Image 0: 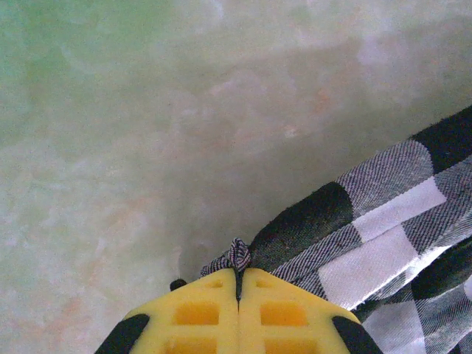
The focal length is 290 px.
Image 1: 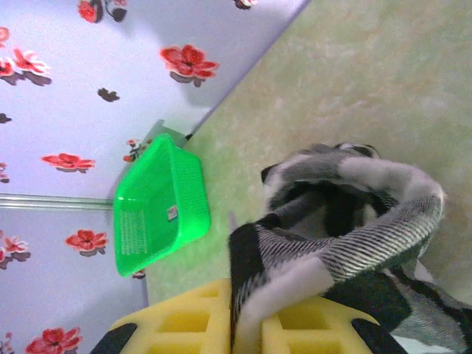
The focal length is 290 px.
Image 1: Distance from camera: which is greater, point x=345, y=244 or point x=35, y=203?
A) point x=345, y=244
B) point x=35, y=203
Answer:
B
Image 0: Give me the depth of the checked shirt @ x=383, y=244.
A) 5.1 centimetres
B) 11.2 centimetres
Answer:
B
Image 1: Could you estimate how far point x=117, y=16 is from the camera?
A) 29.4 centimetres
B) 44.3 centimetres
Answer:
B
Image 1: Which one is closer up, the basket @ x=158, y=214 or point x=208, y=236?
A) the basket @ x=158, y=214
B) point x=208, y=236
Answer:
B
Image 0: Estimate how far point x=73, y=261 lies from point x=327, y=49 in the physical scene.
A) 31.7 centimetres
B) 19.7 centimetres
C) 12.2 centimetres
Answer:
B
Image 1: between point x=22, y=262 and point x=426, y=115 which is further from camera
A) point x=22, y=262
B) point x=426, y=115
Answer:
A
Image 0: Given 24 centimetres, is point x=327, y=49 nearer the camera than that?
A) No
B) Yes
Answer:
B
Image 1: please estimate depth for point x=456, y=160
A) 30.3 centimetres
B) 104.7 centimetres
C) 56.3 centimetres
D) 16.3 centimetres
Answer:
A
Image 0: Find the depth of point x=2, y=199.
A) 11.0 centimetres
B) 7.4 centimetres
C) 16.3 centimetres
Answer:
C
